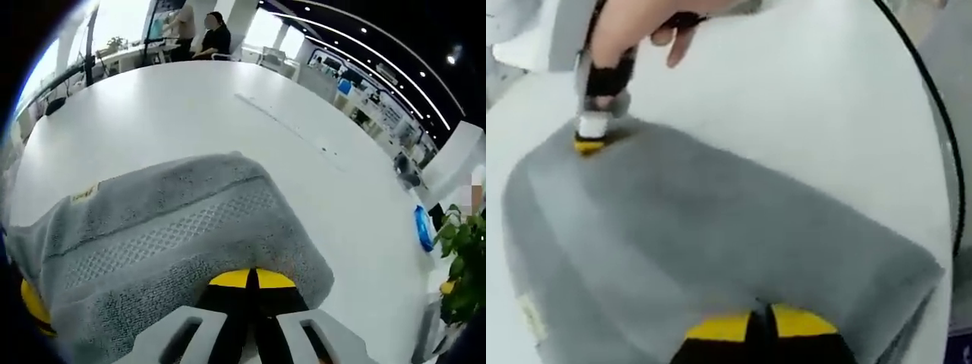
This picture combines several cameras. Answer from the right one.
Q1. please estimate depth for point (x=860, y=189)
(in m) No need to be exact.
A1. 0.17 m

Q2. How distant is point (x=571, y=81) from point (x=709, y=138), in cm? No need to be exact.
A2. 39 cm

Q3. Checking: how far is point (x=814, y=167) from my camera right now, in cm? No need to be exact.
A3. 19 cm

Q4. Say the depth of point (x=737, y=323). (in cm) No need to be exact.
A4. 9 cm

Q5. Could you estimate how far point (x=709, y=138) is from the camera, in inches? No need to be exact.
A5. 9 in

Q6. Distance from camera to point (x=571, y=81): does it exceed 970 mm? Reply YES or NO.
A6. NO

